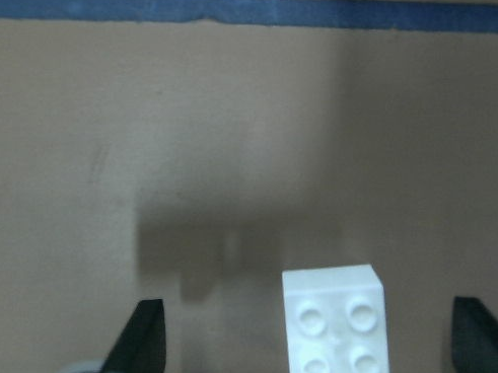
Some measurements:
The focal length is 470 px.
| the small white square plastic brick left/right from fingers | 0.8 centimeters right. |
